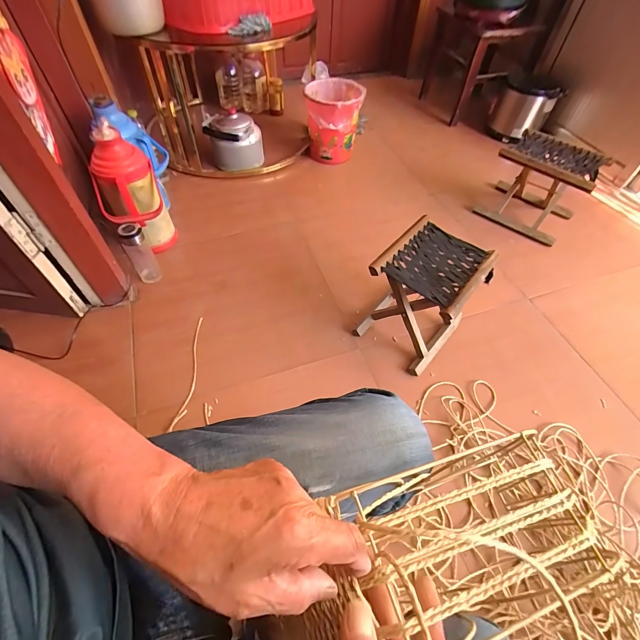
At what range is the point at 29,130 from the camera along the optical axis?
0.658m

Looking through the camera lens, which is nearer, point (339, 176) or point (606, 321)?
point (606, 321)

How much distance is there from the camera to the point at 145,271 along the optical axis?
108.3 centimetres

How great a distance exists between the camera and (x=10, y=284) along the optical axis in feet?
2.977

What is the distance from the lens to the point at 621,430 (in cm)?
83.8

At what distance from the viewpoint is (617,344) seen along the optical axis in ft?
3.335

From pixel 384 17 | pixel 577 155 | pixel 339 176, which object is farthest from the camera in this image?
pixel 384 17

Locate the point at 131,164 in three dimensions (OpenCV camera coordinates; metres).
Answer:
(-0.512, -0.422, 0.939)

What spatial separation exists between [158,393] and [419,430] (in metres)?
0.734

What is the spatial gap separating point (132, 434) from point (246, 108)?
1912mm

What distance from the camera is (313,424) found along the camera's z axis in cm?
37.2

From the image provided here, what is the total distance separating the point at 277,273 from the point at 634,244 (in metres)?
1.309

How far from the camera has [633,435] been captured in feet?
2.725

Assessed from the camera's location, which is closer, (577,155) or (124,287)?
(124,287)

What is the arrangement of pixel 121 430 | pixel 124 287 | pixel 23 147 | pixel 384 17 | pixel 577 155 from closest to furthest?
pixel 121 430 < pixel 23 147 < pixel 124 287 < pixel 577 155 < pixel 384 17

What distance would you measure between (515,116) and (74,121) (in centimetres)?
177.8

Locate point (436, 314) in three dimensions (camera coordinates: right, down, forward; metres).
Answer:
(0.346, -0.017, 1.018)

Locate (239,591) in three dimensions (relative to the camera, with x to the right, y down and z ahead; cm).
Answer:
(-4.8, 16.4, 20.7)

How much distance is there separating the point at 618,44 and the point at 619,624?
198.8cm

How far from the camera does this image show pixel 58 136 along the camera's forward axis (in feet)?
3.360

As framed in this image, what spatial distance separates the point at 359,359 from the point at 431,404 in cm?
21.7

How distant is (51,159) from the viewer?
0.722 meters

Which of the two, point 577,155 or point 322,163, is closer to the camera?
point 577,155
